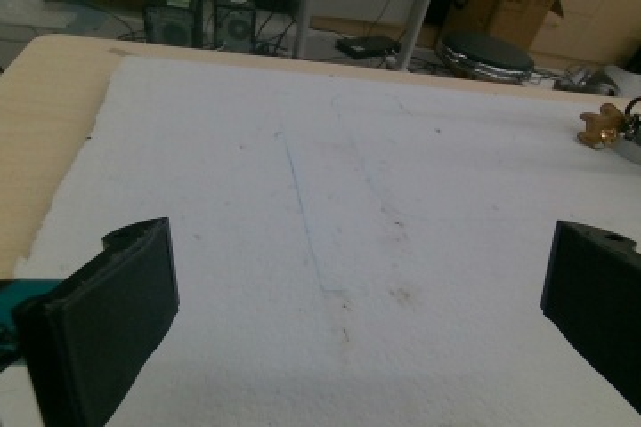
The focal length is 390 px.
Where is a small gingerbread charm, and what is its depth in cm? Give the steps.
Pixel: (604, 125)
Edges: (582, 142), (616, 108)
Size in pixels = √((616 − 582)² + (142 − 108)²) = 48 px
Physical size ≈ 5.0 cm
Distance from the camera = focal length × physical size ÷ size in pixels = 390 × 5.0 ÷ 48 = 40.6 cm
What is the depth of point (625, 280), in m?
0.072
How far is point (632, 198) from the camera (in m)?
0.329
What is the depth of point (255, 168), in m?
0.261
